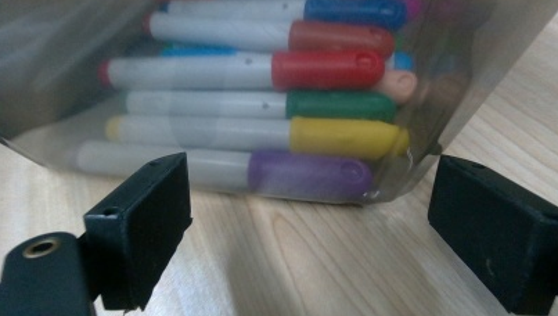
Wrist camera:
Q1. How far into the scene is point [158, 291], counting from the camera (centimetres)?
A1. 11.8 cm

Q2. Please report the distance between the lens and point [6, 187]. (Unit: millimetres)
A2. 156 mm

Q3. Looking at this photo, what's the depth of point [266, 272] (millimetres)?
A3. 117 mm

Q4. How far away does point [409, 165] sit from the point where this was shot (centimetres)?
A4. 11.6 cm

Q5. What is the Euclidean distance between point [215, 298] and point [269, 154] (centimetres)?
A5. 5.8 cm

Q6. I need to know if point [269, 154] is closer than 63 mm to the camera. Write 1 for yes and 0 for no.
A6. 0

